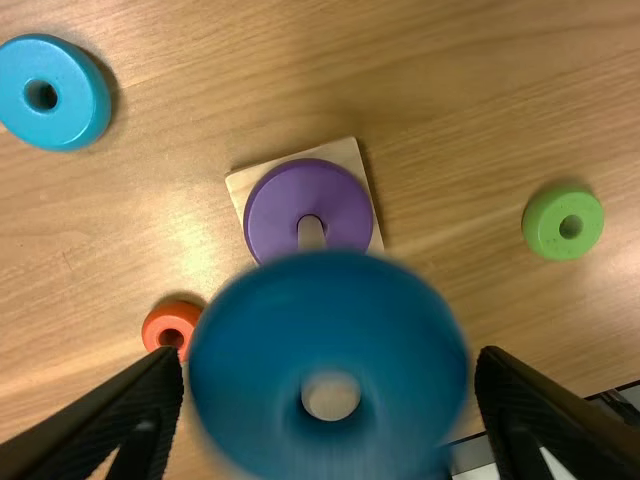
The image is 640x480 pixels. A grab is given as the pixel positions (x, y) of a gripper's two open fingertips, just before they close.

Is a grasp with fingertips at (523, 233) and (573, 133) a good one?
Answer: No

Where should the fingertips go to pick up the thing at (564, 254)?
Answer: [[532, 267], [581, 172]]

